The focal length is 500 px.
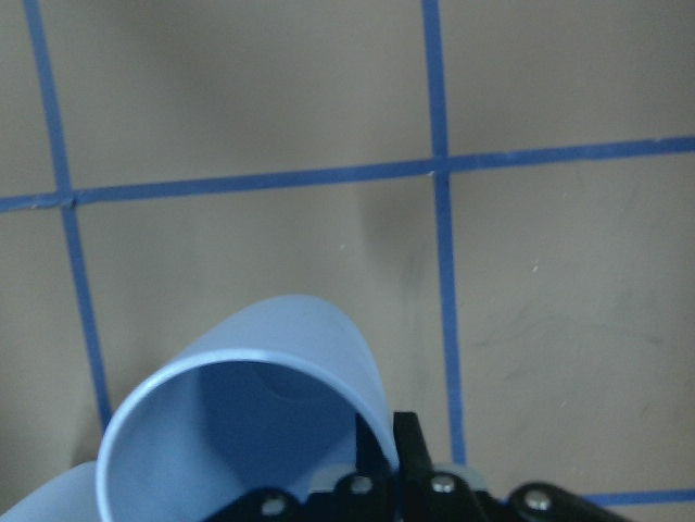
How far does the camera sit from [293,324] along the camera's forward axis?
0.579ft

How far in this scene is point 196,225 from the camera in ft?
1.064

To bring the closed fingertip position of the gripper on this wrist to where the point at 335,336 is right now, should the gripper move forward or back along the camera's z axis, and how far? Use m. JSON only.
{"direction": "forward", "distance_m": 0.029}

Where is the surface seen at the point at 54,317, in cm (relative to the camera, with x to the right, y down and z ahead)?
(-20.3, 4.0, 34.0)

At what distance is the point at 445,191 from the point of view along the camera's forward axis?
1.026 feet

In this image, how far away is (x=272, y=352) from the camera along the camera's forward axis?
4.91 inches

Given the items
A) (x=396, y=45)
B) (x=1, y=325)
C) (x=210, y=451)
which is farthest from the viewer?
(x=1, y=325)

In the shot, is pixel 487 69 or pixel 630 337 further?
pixel 630 337

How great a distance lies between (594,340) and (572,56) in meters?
0.177

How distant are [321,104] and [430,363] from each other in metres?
0.180

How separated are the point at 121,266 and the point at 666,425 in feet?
1.239

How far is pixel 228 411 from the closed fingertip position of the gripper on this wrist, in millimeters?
70

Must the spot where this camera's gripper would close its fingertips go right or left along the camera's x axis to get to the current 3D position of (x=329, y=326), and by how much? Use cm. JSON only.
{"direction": "left", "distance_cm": 2.1}

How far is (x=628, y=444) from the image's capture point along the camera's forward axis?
13.26 inches

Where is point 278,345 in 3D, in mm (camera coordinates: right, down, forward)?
(-20, 23, 132)

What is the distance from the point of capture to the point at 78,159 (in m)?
0.320

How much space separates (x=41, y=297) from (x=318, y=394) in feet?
0.755

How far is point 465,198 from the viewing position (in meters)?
0.313

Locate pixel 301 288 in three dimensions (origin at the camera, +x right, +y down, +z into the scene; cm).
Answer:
(-3.5, 2.0, 32.9)

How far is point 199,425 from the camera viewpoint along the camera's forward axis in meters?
0.178

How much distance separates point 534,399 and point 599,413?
0.146 ft

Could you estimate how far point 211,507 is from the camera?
0.528 ft

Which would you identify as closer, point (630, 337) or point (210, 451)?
point (210, 451)

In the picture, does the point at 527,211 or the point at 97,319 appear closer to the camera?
the point at 527,211

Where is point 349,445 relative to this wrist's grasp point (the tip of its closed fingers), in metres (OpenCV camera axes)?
(-0.013, 0.012, 0.033)

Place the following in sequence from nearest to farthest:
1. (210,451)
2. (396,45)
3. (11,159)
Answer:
(210,451) < (396,45) < (11,159)

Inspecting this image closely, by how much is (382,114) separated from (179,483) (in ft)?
0.749
